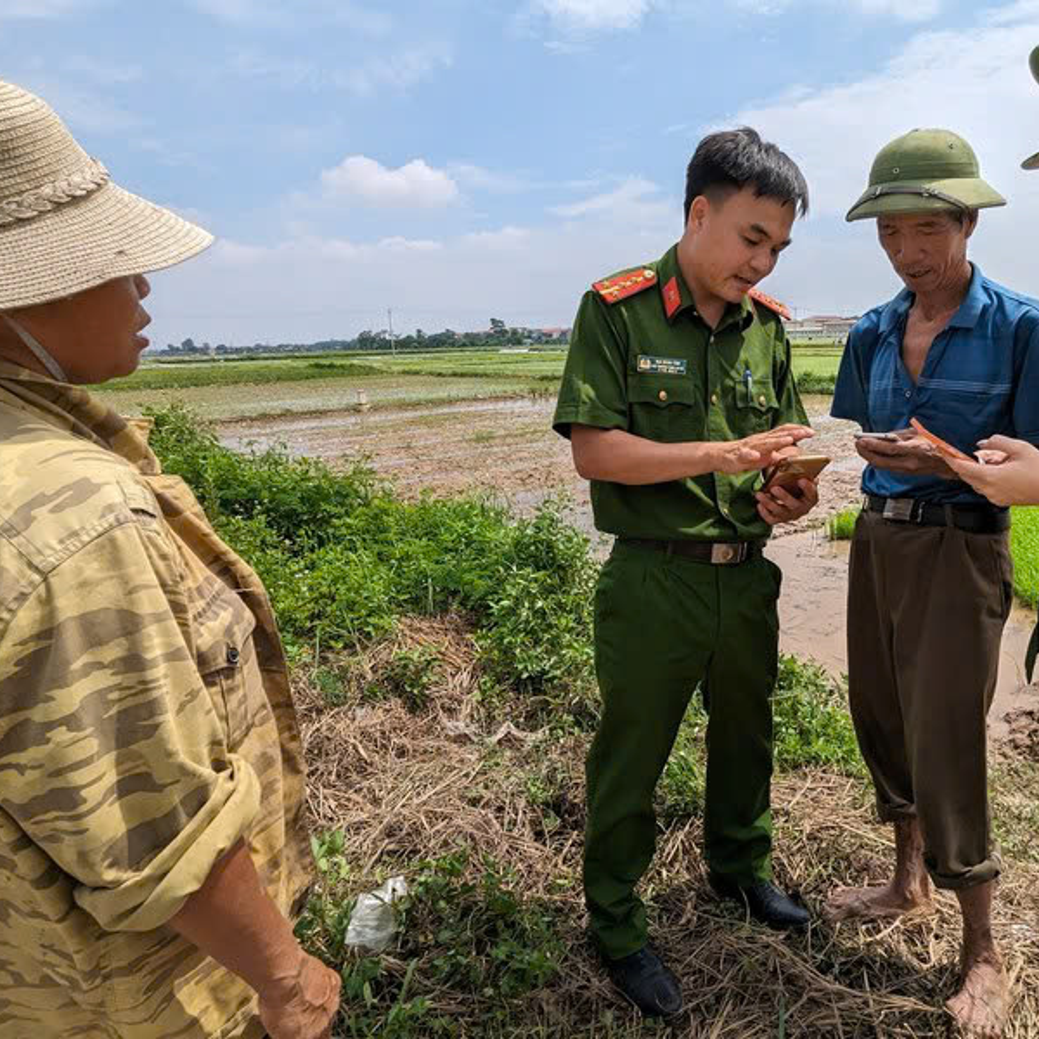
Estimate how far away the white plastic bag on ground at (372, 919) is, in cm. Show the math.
Endpoints: (390, 877), (370, 953)
True size ~ 22.4 cm
Size in pixels = sqrt((390 - 370)**2 + (953 - 877)**2) = 79 px
Focal length ~ 830 px
Distance from the camera = focal length * true size / size in pixels = 830 * 22.4 / 79 = 235.3 cm
